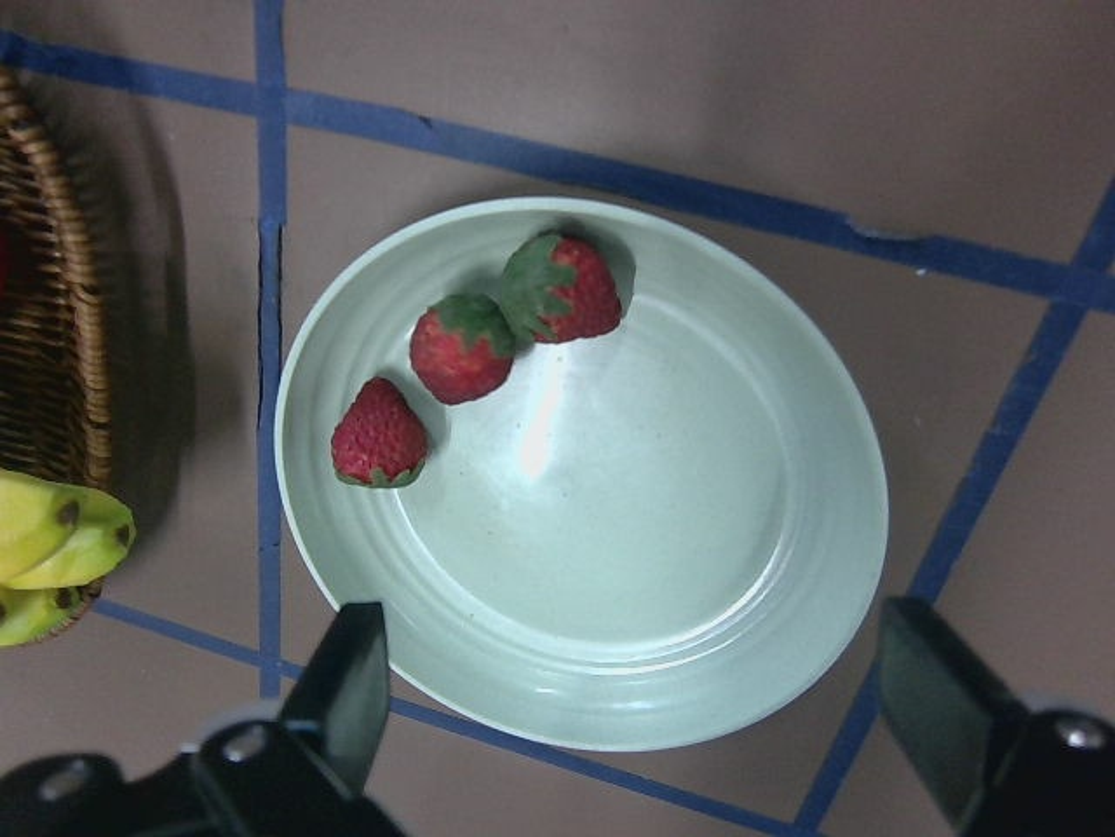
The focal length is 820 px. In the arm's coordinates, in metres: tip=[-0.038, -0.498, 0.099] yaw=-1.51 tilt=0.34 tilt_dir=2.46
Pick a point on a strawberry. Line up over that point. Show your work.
Strawberry: at (462, 340)
Spot straight below the gripper: (691, 400)
Error right in the picture ≈ -0.065 m
Error up in the picture ≈ 0.022 m
Picture right, in the arm's axes = (cos(yaw), sin(yaw)) = (cos(-1.51), sin(-1.51)) = (0.061, -0.998)
Picture up, in the arm's axes = (-sin(yaw), cos(yaw)) = (0.998, 0.061)
Move = error right · picture right + error up · picture up = -0.065 · (0.061, -0.998) + 0.022 · (0.998, 0.061) = (0.018, 0.066) m
Target = tip + move = (-0.038, -0.498) + (0.018, 0.066) = (-0.020, -0.432) m
Distance to move = √(0.018² + 0.066²) = 0.068 m
Lined up before the move (within 0.02 m)? 0.068 ≥ 0.02, so no
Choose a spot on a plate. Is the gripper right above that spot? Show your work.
Plate: at (629, 557)
Spot straight below the gripper: (691, 400)
Error right in the picture ≈ -0.019 m
Error up in the picture ≈ -0.061 m
Picture right, in the arm's axes = (cos(yaw), sin(yaw)) = (cos(-1.51), sin(-1.51)) = (0.061, -0.998)
Picture up, in the arm's axes = (-sin(yaw), cos(yaw)) = (0.998, 0.061)
Move = error right · picture right + error up · picture up = -0.019 · (0.061, -0.998) + (-0.061) · (0.998, 0.061) = (-0.062, 0.015) m
Target = tip + move = (-0.038, -0.498) + (-0.062, 0.015) = (-0.100, -0.483) m
Distance to move = √((-0.062)² + 0.015²) = 0.064 m
Lined up (within 0.02 m)? 0.064 ≥ 0.02, so no
